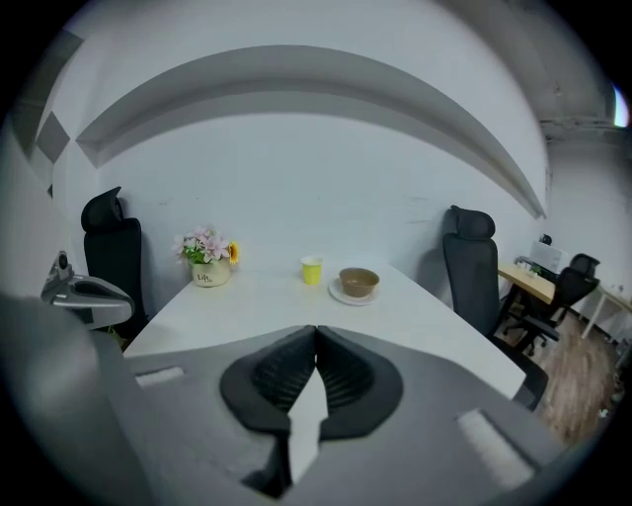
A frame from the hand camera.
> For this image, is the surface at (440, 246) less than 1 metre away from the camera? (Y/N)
Y
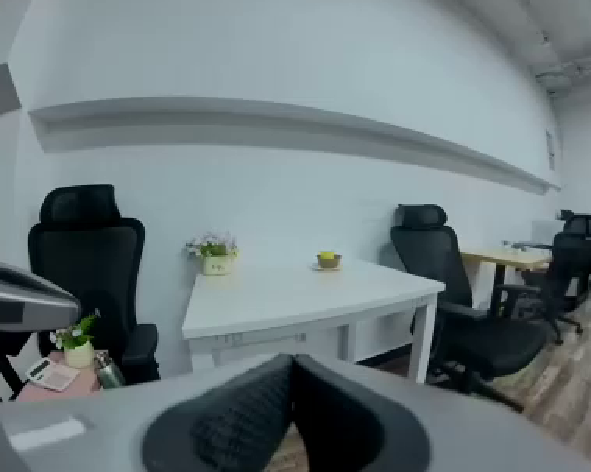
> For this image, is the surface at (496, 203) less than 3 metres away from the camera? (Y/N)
Y
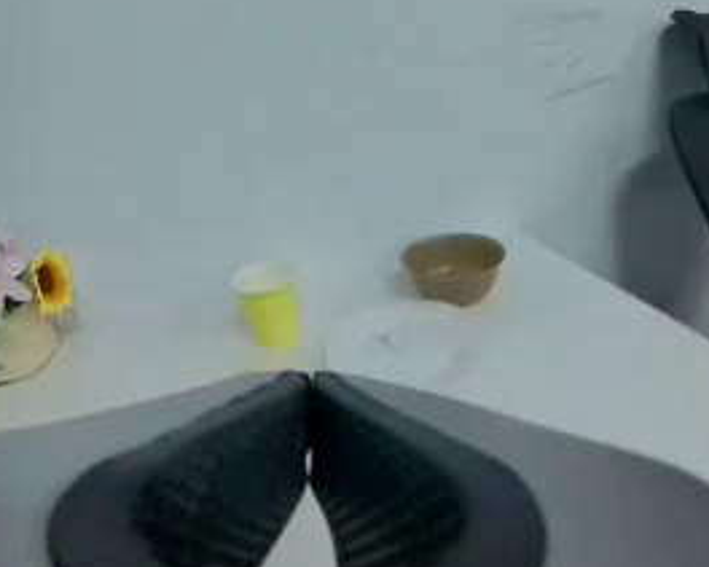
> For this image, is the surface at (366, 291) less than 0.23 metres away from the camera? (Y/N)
N
